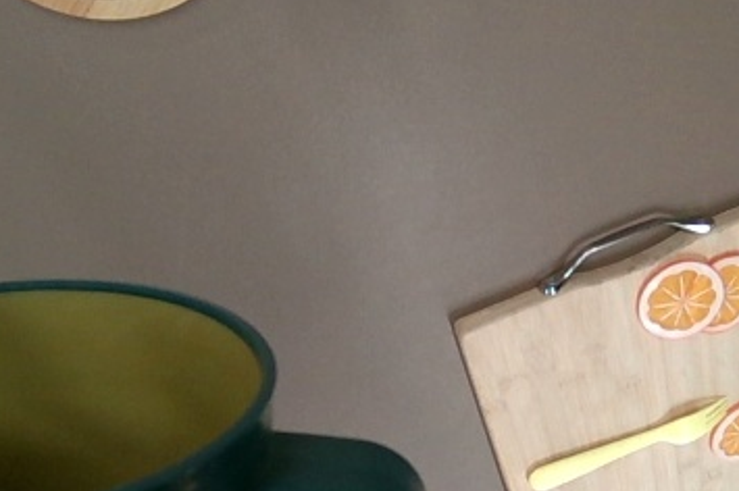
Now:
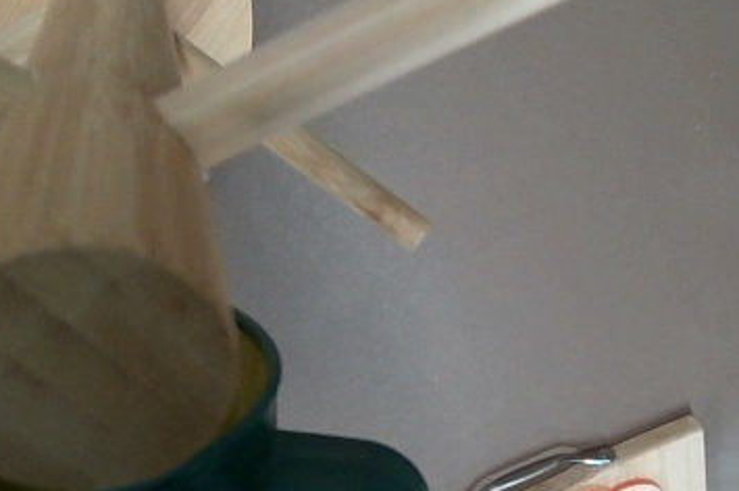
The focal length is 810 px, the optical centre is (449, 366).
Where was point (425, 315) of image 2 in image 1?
[531, 34]
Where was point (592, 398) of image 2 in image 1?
[692, 155]
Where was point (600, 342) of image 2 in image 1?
[703, 86]
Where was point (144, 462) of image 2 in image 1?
on the gripper
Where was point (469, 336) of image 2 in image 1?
[573, 64]
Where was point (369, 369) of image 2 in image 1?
[474, 94]
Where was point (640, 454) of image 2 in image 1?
out of view
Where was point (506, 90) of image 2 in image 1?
out of view
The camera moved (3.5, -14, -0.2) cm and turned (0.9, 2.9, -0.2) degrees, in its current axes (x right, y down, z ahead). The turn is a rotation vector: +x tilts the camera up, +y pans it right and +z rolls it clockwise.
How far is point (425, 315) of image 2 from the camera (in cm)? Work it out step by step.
In image 1: (531, 34)
Lens distortion: small
With the camera's turn undone = (531, 34) rotated by (-0.9, -2.9, 0.2) degrees = (490, 50)
Shift in y = 50 − 315 = -265 px
Pixels from centre = 50 − 366 = -316 px
Depth = (focal length × move down − pixels from centre × move ahead) / shift = (810 × (-14) − (-316) × (-0.2)) / (-265) = (-11340 − 63.2) / (-265) = -11403.2 / (-265) = 43.0 cm
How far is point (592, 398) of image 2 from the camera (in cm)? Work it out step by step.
In image 1: (692, 155)
Lens distortion: small
With the camera's turn undone = (692, 155) rotated by (-0.9, -2.9, 0.2) degrees = (648, 172)
Shift in y = 172 − 398 = -226 px
Pixels from centre = 172 − 366 = -194 px
Depth = (focal length × move down − pixels from centre × move ahead) / shift = (810 × (-14) − (-194) × (-0.2)) / (-226) = (-11340 − 38.8) / (-226) = -11378.8 / (-226) = 50.3 cm
